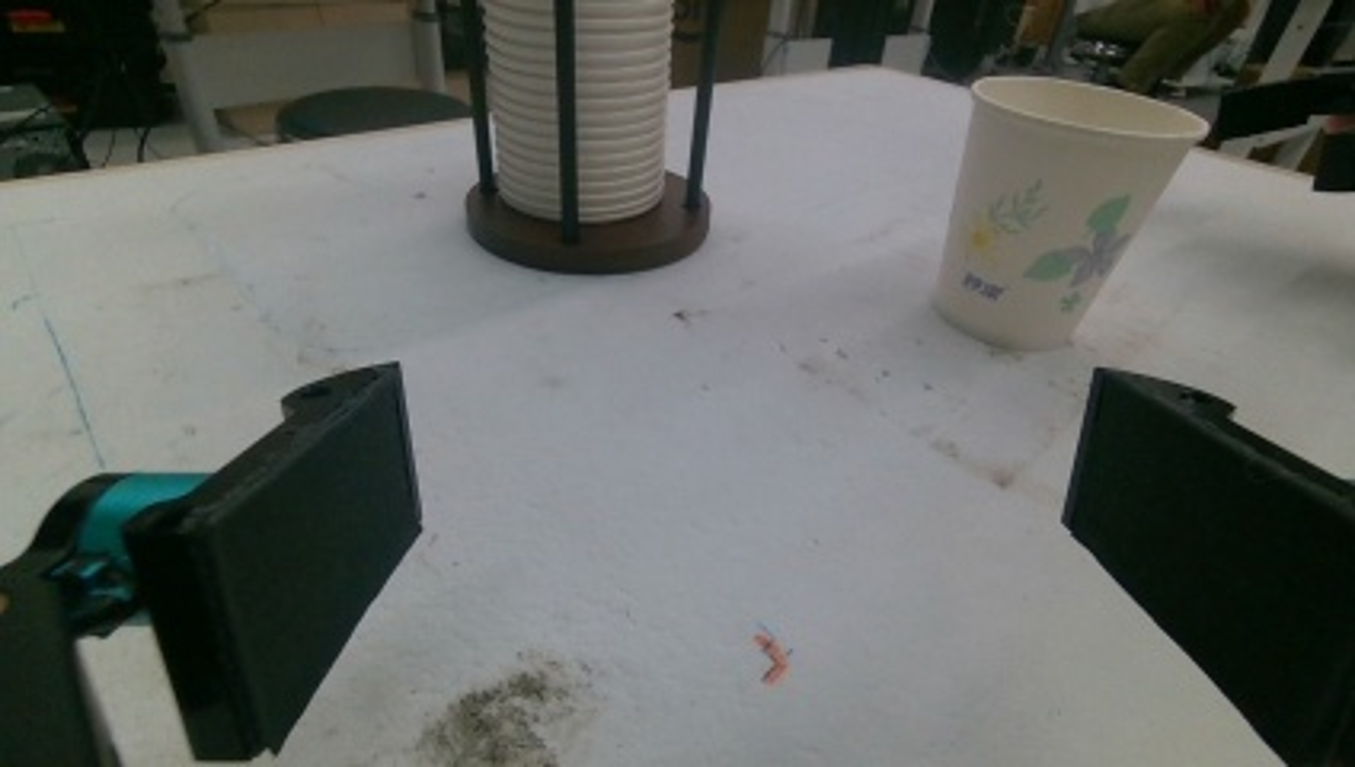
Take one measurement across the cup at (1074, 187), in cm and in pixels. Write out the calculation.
Physical span ≈ 9.6 cm
Endpoints: (1043, 348), (1094, 87)
Apparent span = √((1094 − 1043)² + (348 − 87)²) = 266 px
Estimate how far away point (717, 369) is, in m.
0.23
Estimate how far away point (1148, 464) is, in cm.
8.0
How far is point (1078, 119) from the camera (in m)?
0.25
